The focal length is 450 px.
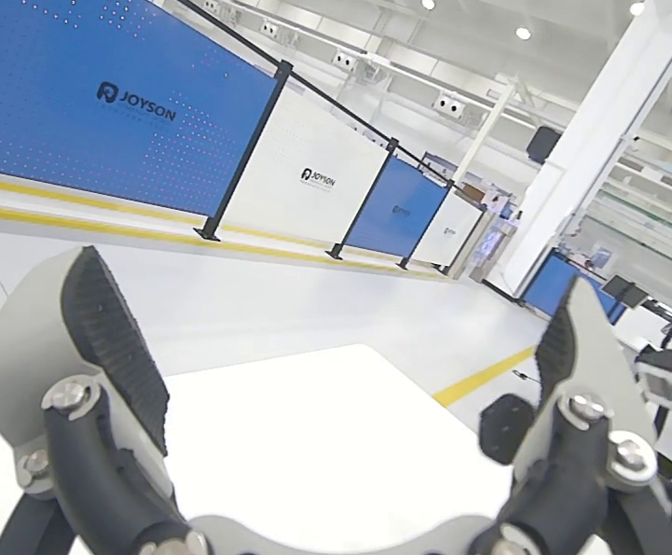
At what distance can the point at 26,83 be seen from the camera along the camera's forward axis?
1.742m

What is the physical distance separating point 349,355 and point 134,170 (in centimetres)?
191.2

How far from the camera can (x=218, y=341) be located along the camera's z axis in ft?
6.066

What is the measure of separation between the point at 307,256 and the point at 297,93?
124.4 centimetres

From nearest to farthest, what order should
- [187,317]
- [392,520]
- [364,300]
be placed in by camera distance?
[392,520], [187,317], [364,300]

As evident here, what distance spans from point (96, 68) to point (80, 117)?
0.224 m

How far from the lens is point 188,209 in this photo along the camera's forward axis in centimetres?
265.5

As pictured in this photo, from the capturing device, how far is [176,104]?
87.95 inches

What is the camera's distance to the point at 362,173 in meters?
3.661

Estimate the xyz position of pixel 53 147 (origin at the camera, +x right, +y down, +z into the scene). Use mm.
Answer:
(-1241, -568, 1952)

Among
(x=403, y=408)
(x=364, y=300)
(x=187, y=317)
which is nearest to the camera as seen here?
(x=403, y=408)

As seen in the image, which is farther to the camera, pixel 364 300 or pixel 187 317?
pixel 364 300

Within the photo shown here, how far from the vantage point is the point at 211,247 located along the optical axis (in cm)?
263.9

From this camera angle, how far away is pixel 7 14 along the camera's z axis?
157.4 cm

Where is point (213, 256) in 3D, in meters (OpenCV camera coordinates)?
(-0.697, -0.123, 2.576)

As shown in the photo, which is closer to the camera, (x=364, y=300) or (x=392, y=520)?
(x=392, y=520)

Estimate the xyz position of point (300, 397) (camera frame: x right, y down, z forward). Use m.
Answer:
(-0.050, 0.171, 0.644)

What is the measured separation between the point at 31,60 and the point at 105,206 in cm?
78.2

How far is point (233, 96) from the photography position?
7.998ft

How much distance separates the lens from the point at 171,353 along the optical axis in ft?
5.357

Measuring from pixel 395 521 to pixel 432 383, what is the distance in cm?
216.0

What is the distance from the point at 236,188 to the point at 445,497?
8.246 feet
